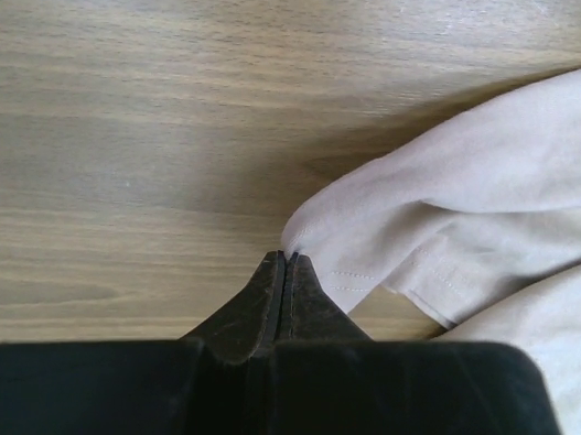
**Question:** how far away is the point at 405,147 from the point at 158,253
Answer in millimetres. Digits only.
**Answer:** 117

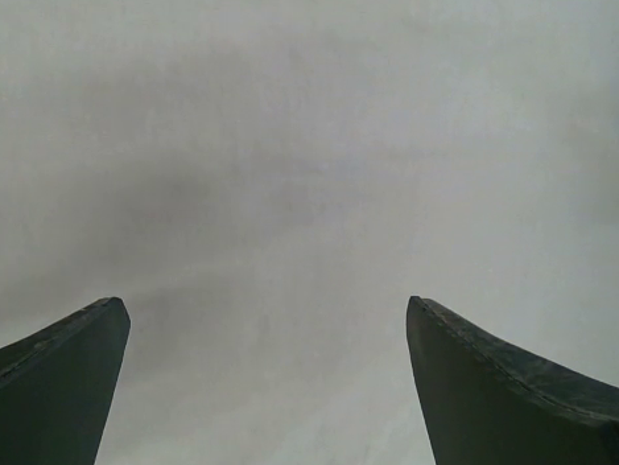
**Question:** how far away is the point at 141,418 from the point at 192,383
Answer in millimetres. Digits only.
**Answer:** 26

